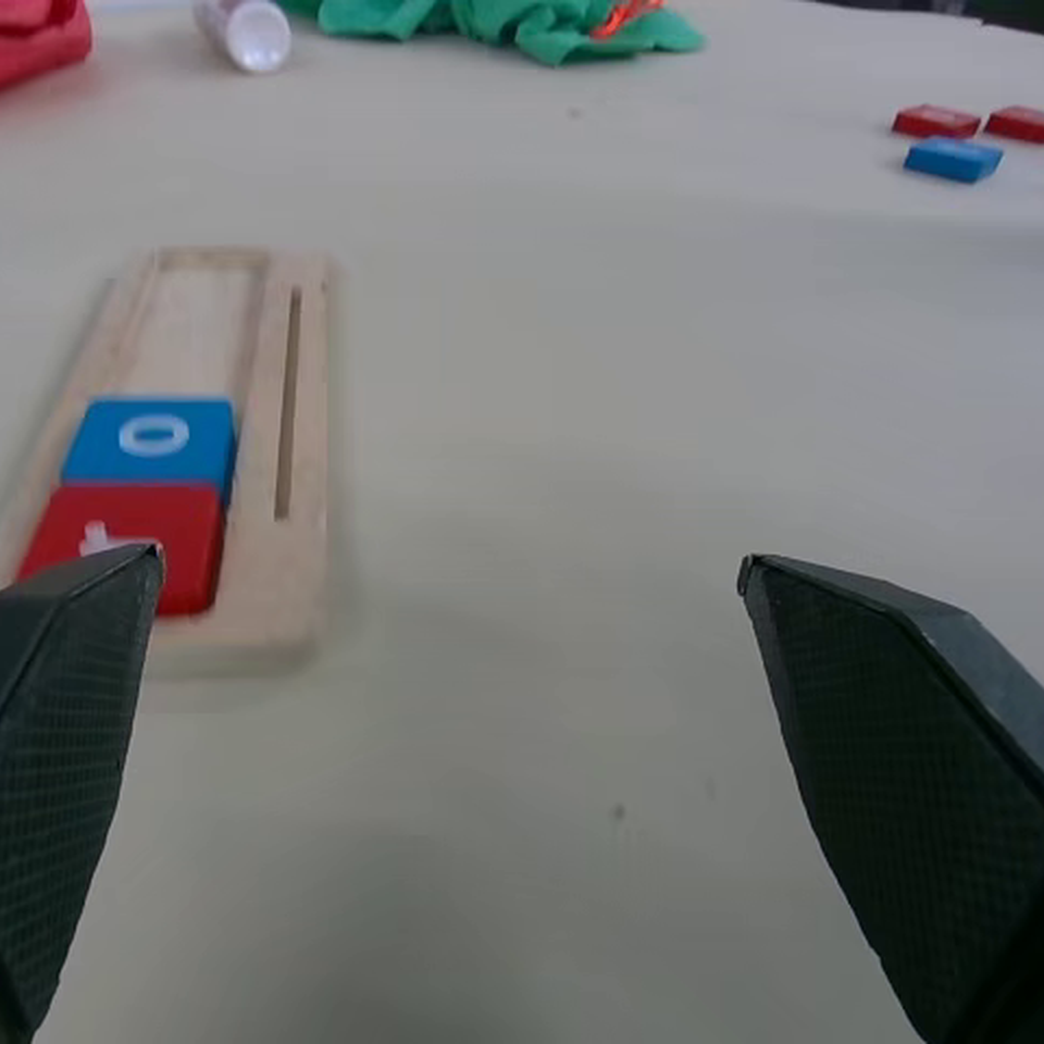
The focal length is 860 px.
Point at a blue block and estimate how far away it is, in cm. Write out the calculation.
Pixel: (960, 162)
Edge pixels: (909, 150), (995, 167)
Size in pixels = sqrt((995 - 909)^2 + (167 - 150)^2) = 88 px
Physical size ≈ 3.7 cm
Depth = focal length * physical size / size in pixels = 860 * 3.7 / 88 = 36.2 cm
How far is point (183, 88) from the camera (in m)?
0.455
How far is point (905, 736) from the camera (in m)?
0.072
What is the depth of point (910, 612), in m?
0.075
